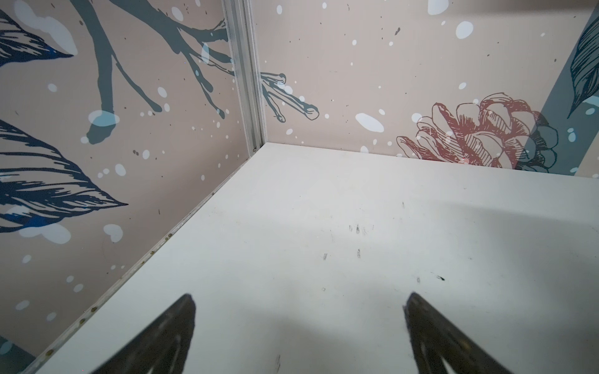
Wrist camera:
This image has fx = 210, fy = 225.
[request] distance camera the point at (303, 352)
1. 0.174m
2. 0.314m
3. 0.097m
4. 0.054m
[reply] 1
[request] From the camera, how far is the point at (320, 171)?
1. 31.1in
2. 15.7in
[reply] 2
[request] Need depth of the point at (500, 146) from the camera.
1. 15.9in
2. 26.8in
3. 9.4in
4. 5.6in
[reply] 1
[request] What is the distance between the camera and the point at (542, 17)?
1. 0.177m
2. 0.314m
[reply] 2
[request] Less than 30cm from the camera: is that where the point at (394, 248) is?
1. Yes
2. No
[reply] 1
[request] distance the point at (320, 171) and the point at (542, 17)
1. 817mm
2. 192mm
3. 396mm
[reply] 3
